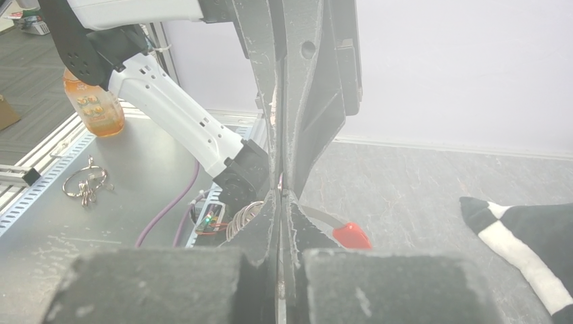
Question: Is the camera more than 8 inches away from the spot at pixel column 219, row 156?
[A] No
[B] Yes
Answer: B

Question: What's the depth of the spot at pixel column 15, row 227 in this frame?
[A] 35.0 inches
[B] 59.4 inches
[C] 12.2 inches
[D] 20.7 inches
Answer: D

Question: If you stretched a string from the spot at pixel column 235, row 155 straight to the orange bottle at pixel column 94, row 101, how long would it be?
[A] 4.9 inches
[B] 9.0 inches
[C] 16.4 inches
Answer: C

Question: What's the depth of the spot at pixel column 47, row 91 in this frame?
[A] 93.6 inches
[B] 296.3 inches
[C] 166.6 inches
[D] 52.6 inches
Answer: A

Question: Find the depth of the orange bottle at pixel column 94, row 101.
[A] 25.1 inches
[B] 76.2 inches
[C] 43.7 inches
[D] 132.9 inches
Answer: A

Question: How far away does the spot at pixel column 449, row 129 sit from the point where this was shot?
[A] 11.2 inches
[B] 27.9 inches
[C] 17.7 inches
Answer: B

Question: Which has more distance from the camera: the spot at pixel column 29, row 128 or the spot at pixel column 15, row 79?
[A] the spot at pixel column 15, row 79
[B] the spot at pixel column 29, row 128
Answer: A

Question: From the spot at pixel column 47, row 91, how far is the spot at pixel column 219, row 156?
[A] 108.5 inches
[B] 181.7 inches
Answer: A

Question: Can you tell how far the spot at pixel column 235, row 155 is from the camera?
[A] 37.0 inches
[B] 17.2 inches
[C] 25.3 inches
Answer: B

